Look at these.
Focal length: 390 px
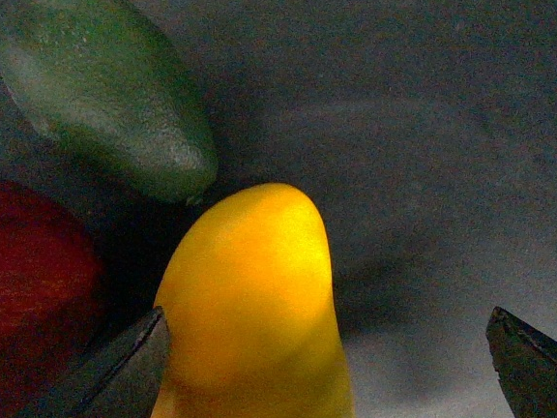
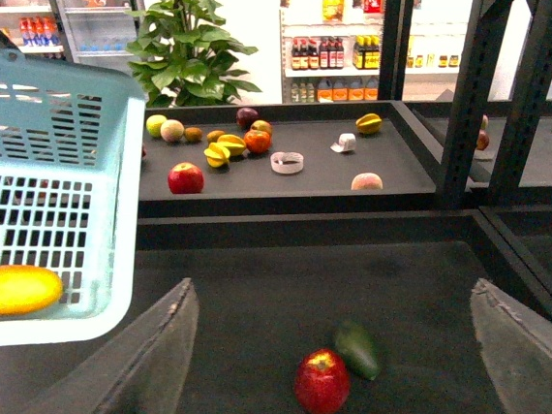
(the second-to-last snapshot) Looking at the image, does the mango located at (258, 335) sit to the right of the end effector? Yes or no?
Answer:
no
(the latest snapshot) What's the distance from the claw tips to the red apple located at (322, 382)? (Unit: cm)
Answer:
approx. 44.8 centimetres
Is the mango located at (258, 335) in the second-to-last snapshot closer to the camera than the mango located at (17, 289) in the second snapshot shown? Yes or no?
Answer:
yes
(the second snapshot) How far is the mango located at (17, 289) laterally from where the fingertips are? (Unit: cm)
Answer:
left by 30.9 centimetres
